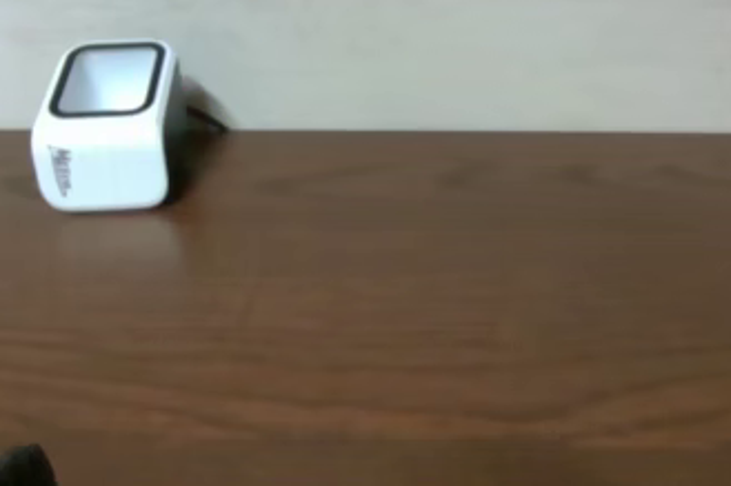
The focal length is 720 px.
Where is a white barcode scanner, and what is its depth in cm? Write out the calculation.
Position in the image: (98, 129)
Edge pixels: (34, 125), (163, 125)
Size in pixels = 163 - 34 = 129 px
Actual size ≈ 8.5 cm
Depth = focal length · actual size / size in pixels = 720 · 8.5 / 129 = 47.4 cm
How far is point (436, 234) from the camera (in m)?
0.462
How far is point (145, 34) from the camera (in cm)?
57.4
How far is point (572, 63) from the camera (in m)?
0.568
